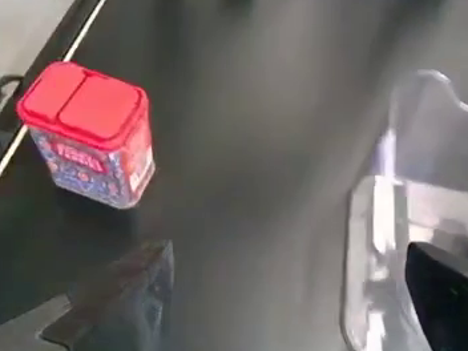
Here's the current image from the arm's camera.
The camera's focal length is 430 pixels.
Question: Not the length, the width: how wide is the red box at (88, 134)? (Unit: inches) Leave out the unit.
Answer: 3.5

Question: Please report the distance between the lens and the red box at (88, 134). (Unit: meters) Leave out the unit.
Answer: 0.249

